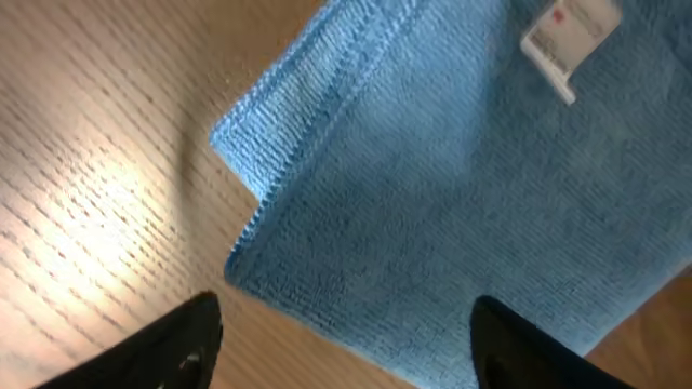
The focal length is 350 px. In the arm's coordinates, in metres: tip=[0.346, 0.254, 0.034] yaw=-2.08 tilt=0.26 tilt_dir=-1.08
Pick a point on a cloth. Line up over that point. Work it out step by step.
Cloth: pixel (465, 185)
Where the gripper would land: (327, 261)
Offset right in the image ≈ 0.052 m
Offset up in the image ≈ 0.029 m
Image right, in the arm's axes = (cos(yaw), sin(yaw)) = (cos(-2.08), sin(-2.08)) = (-0.487, -0.873)
Image up, in the arm's axes = (-sin(yaw), cos(yaw)) = (0.873, -0.487)
Move = offset right × image right + offset up × image up = 0.052 × (-0.487, -0.873) + 0.029 × (0.873, -0.487) = (0.000, -0.060) m
Target = tip + move = (0.346, 0.254) + (0.000, -0.060) = (0.346, 0.194) m
Distance to move = √(0.000² + (-0.060)²) = 0.060 m
Lined up before moving (within 0.02 m)? 0.060 ≥ 0.02, so no
